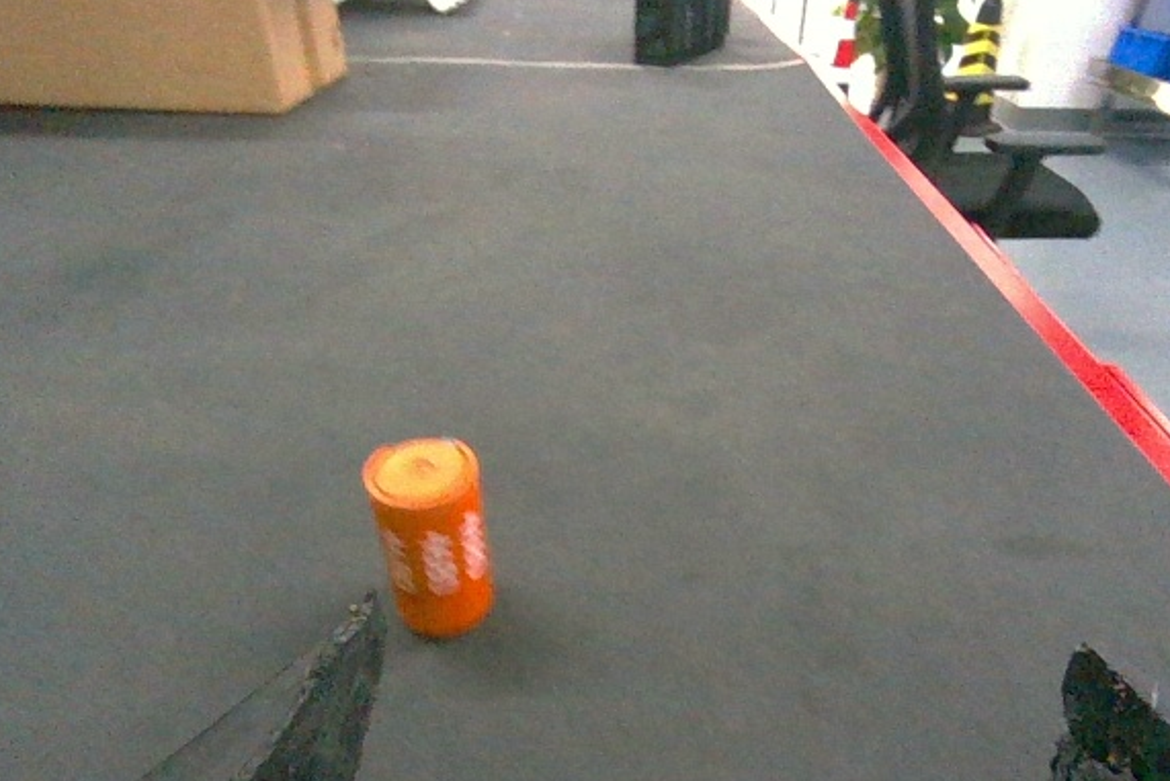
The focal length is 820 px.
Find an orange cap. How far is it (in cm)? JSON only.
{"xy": [429, 538], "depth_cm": 32.7}
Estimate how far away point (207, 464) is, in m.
0.46
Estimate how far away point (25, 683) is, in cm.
34.4
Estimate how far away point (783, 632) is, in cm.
37.3
